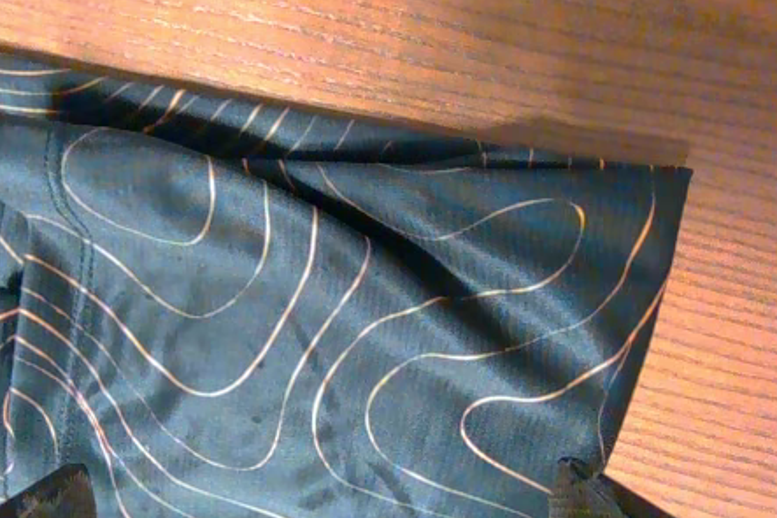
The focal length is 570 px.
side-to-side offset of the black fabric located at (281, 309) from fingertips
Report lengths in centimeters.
1.2 cm left
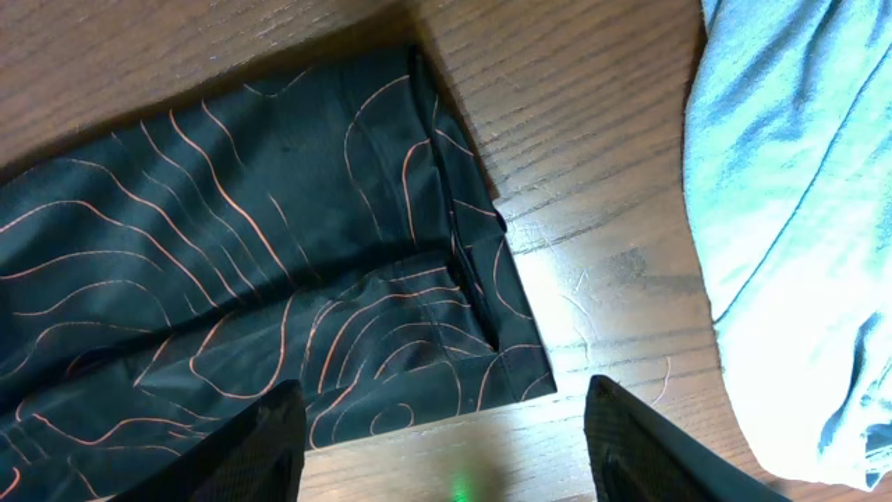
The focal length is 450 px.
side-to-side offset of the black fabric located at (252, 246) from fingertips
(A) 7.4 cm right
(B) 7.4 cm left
B
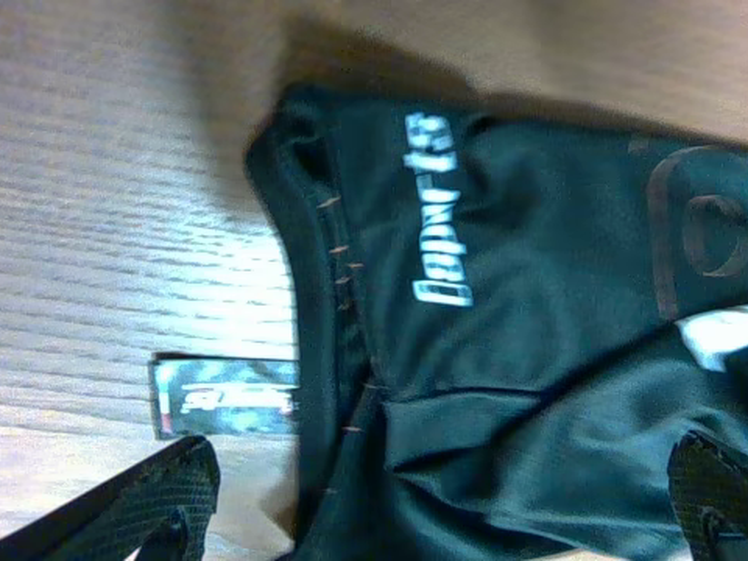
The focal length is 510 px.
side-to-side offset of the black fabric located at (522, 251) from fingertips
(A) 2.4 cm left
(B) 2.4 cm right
B
